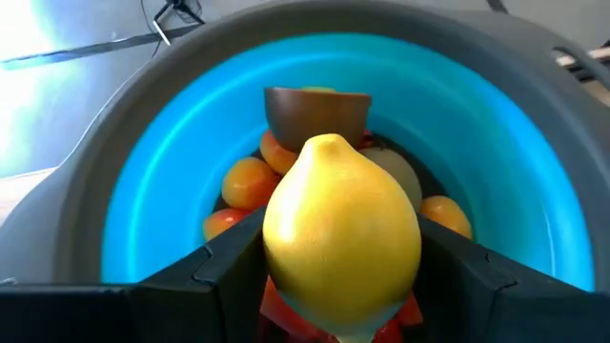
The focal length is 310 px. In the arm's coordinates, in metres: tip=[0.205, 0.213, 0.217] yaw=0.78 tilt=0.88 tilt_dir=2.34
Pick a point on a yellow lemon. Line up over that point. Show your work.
Yellow lemon: at (340, 237)
Spot straight below the gripper: (335, 227)
Gap right in the image ≈ -0.003 m
Gap up in the image ≈ -0.018 m
Image right, in the arm's axes = (cos(yaw), sin(yaw)) = (cos(0.78), sin(0.78)) = (0.711, 0.703)
Image up, in the arm's axes = (-sin(yaw), cos(yaw)) = (-0.703, 0.711)
Move = gap right × image right + gap up × image up = -0.003 × (0.711, 0.703) + (-0.018) × (-0.703, 0.711) = (0.011, -0.015) m
Goal = tip + move = (0.205, 0.213) + (0.011, -0.015) = (0.216, 0.198) m
Length of the move = √(0.011² + (-0.015)²) = 0.019 m
Lined up before moving (within 0.02 m)? 0.019 < 0.02, so yes
